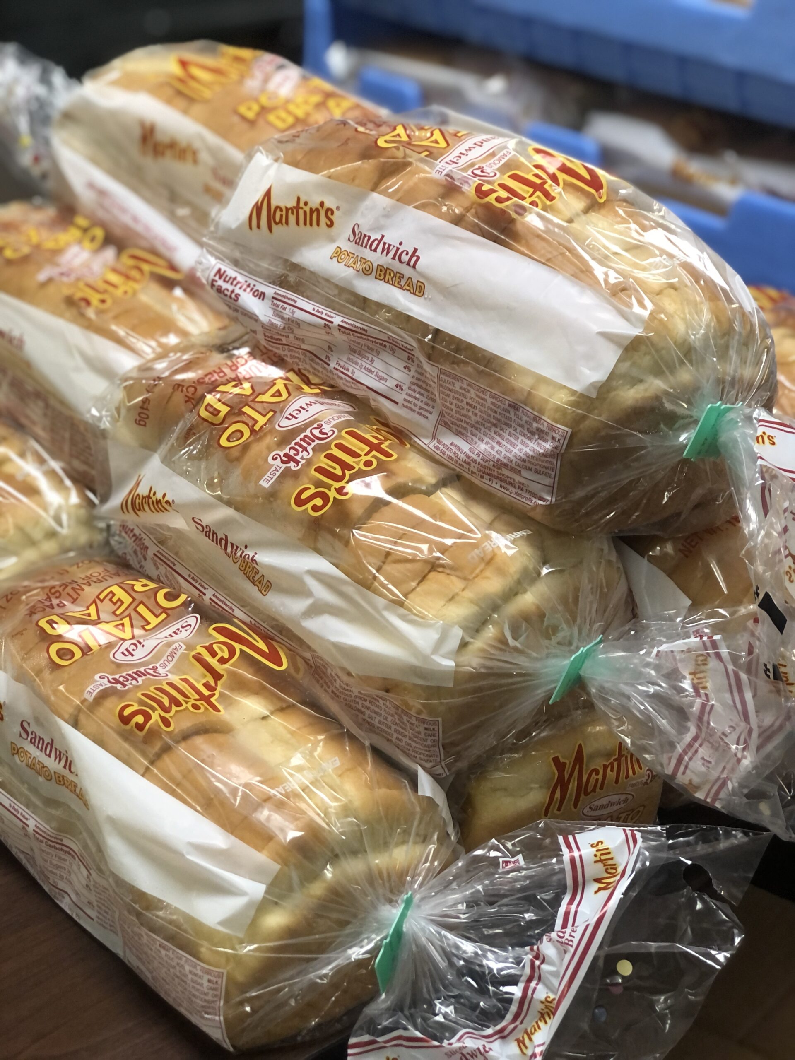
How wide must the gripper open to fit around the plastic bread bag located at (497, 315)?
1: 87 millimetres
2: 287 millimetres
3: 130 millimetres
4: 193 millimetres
3
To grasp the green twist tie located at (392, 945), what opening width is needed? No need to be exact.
6 millimetres
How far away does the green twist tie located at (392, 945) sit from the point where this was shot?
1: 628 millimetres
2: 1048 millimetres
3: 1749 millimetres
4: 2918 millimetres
1
